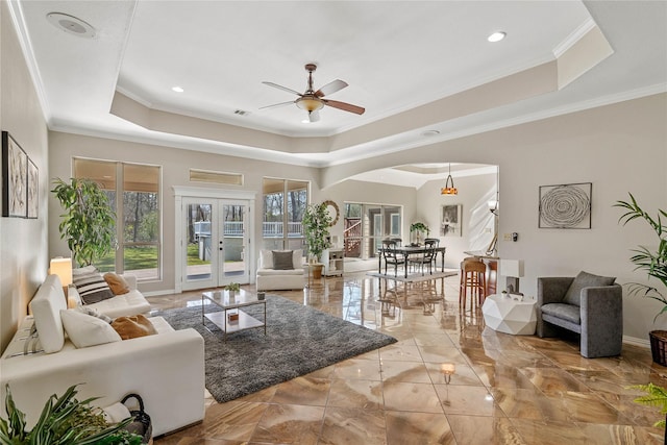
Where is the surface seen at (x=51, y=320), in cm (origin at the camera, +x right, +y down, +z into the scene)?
(-181, 63, 212)

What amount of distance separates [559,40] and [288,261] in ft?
18.6

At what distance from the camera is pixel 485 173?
9703 mm

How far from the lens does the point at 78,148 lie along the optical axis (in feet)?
18.2

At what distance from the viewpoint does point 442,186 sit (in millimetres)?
10773

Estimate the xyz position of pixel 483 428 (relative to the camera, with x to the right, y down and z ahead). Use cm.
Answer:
(107, 147, 236)

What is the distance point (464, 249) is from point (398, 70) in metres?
7.20

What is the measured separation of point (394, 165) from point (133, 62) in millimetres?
4617

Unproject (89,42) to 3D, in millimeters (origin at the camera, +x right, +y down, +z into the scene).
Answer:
(-2087, -1540, 2828)

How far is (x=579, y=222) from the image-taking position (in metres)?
4.33

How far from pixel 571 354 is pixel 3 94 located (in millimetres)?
5450

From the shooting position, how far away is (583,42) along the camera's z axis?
11.1 ft

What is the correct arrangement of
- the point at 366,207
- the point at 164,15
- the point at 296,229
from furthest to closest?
the point at 366,207 → the point at 296,229 → the point at 164,15

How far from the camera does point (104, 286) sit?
4.37 metres

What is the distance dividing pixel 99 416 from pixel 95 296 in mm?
3210

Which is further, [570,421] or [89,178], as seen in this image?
[89,178]

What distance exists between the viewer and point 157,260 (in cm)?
645

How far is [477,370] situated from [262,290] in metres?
4.56

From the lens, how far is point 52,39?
275 centimetres

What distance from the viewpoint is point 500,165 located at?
16.9 feet

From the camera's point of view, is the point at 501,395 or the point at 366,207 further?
the point at 366,207

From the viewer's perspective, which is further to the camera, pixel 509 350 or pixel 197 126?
pixel 197 126

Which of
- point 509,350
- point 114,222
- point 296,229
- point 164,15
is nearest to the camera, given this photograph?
point 164,15
